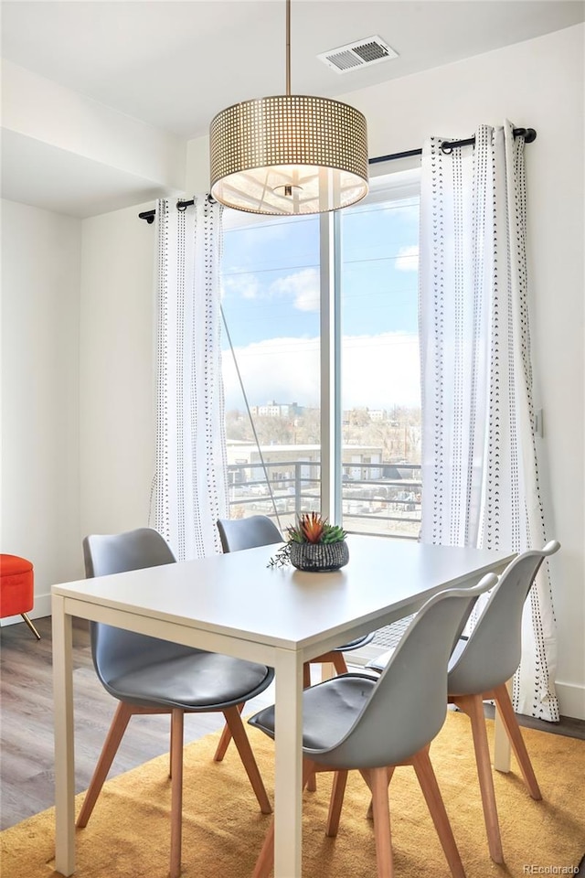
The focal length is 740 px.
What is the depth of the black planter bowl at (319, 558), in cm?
227.5
